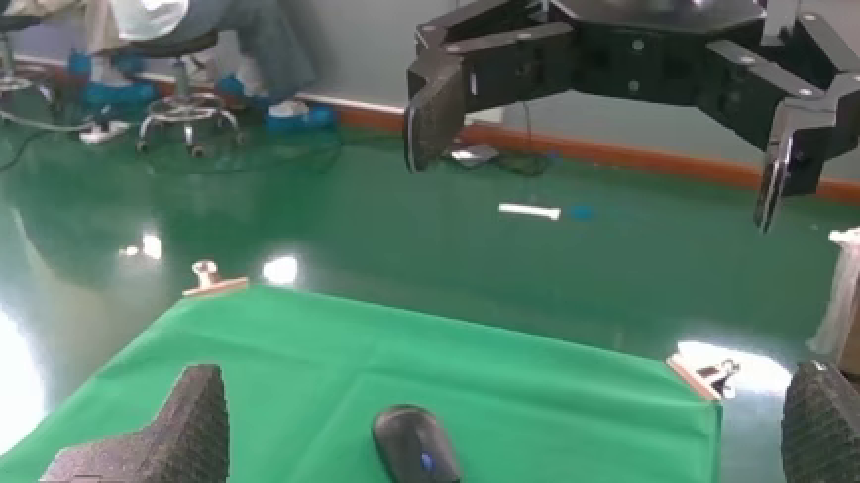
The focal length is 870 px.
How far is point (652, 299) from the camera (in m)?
2.31
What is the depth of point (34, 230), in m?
2.42
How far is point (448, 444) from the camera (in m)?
0.74
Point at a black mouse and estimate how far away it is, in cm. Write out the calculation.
Location: (415, 450)
Edge pixels: (383, 466), (449, 438)
Apparent span = sqrt((449 - 383)**2 + (466 - 438)**2) = 72 px
Physical span ~ 6.0 cm
Distance = focal length * physical span / apparent span = 870 * 6.0 / 72 = 72.5 cm
